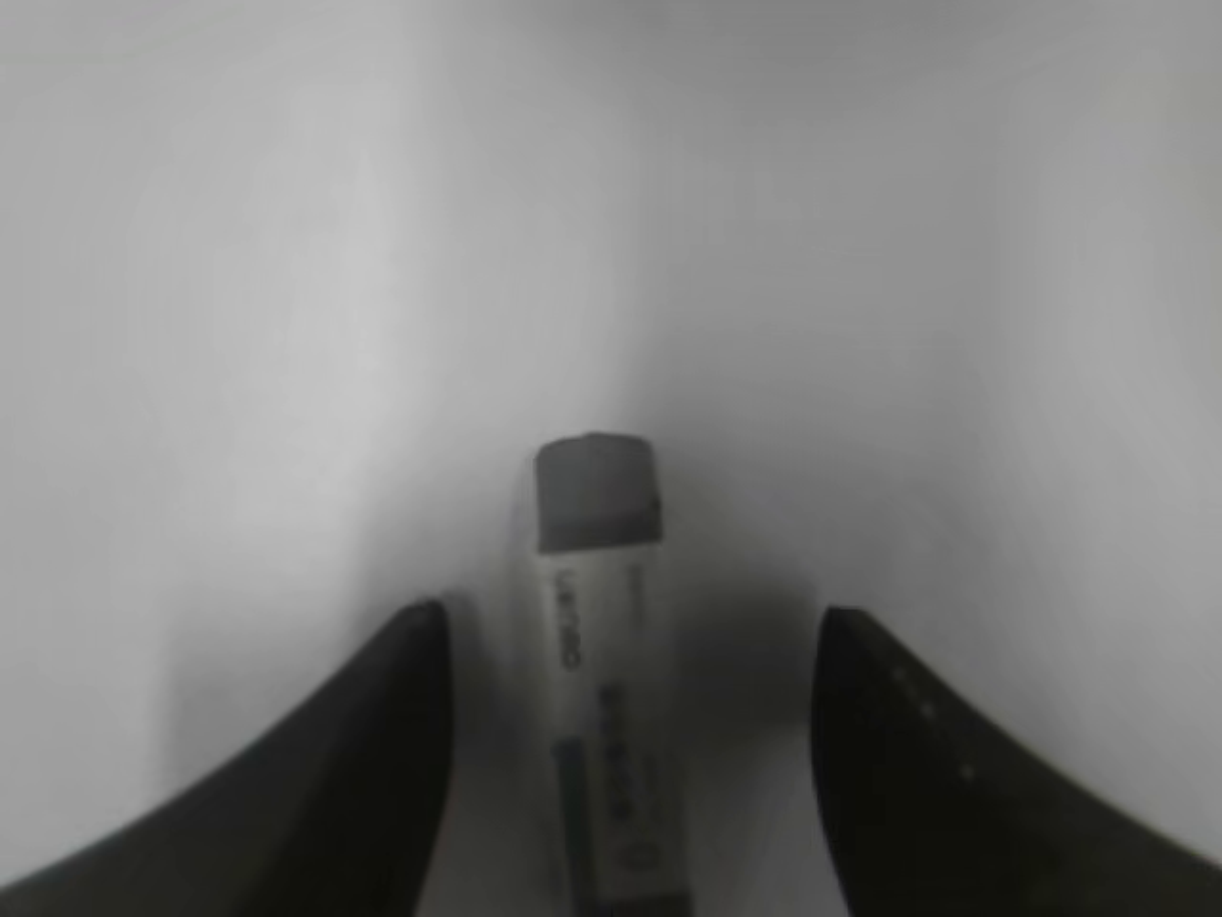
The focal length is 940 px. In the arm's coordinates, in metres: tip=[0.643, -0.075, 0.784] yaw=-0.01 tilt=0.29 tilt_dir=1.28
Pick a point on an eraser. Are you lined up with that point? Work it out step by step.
Eraser: at (610, 707)
Going straight down, the gripper lands at: (632, 704)
Offset right in the picture ≈ -0.003 m
Offset up in the picture ≈ 0.002 m
Picture right, in the arm's axes = (cos(yaw), sin(yaw)) = (cos(-0.01), sin(-0.01)) = (1.000, -0.010)
Picture up, in the arm's axes = (-sin(yaw), cos(yaw)) = (0.010, 1.000)
Move = offset right × picture right + offset up × picture up = -0.003 × (1.000, -0.010) + 0.002 × (0.010, 1.000) = (-0.003, 0.002) m
New position = tip + move = (0.643, -0.075) + (-0.003, 0.002) = (0.640, -0.073) m
Length of the move = √((-0.003)² + 0.002²) = 0.004 m
Lined up (within 0.02 m)? 0.004 < 0.02, so yes
